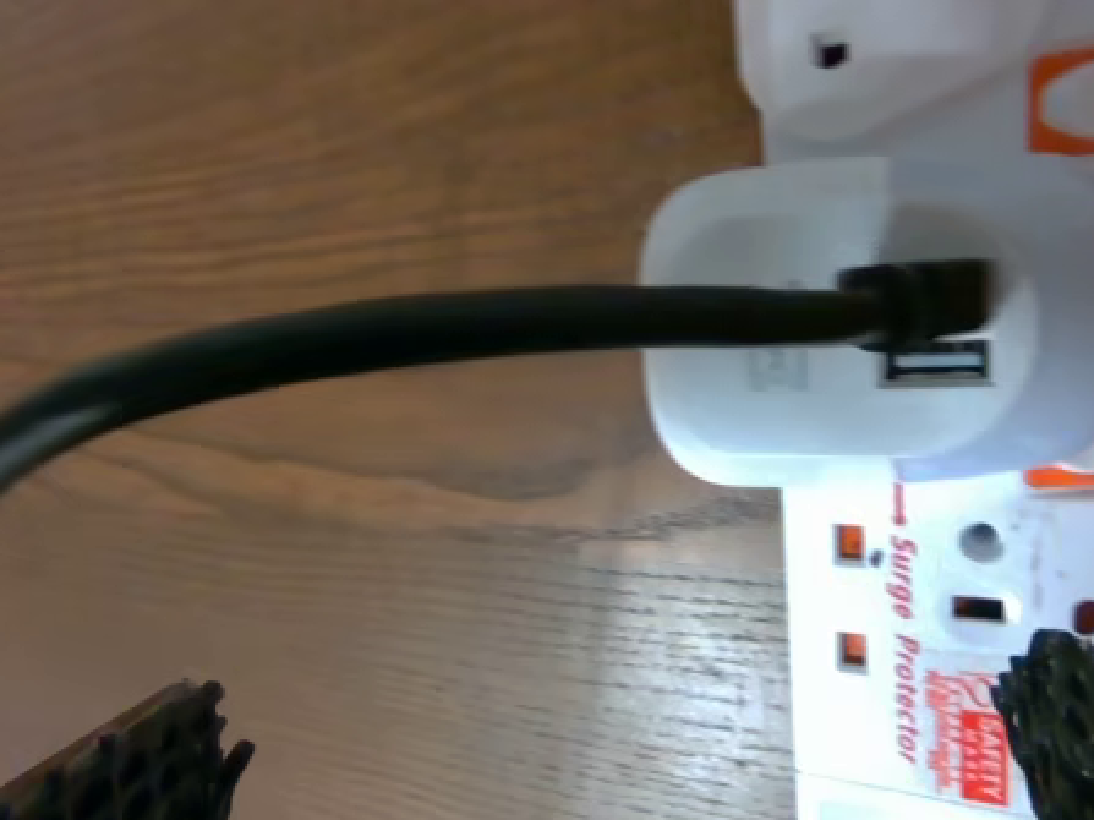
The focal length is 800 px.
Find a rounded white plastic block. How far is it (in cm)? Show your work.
Position in the image: (850, 62)
Opposite edges: (742, 69), (999, 69)
Span in pixels = 999 − 742 = 257 px
Real span ≈ 4.1 cm
Distance = focal length × real span / span in pixels = 800 × 4.1 / 257 = 12.8 cm
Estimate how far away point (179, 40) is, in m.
0.236
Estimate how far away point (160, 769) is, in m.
0.084
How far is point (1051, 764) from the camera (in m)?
0.076
